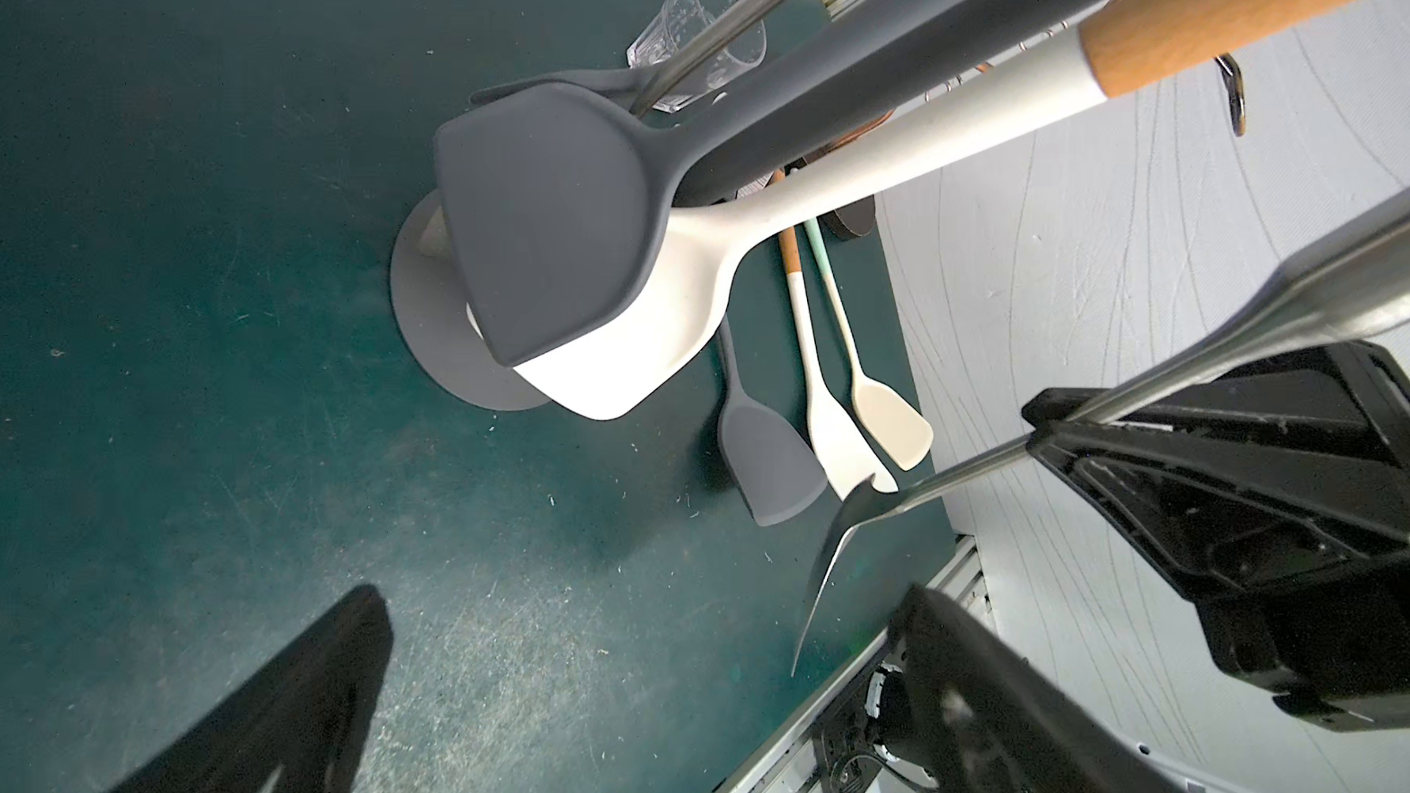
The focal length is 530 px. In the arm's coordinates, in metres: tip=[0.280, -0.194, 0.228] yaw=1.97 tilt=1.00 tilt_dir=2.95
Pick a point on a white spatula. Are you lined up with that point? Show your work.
White spatula: at (635, 366)
Where the gripper would land if it went straight down: (351, 544)
Gap right in the image: about 0.065 m
Gap up in the image: about 0.066 m
Image right, in the arm's axes = (cos(yaw), sin(yaw)) = (cos(1.97), sin(1.97)) = (-0.389, 0.921)
Image up, in the arm's axes = (-sin(yaw), cos(yaw)) = (-0.921, -0.389)
Move = gap right * image right + gap up * image up = 0.065 * (-0.389, 0.921) + 0.066 * (-0.921, -0.389) = (-0.086, 0.034) m
New position = tip + move = (0.280, -0.194) + (-0.086, 0.034) = (0.194, -0.160) m
Length of the move = sqrt((-0.086)^2 + 0.034^2) = 0.092 m
Lined up (within 0.02 m)? 0.092 >= 0.02, so no
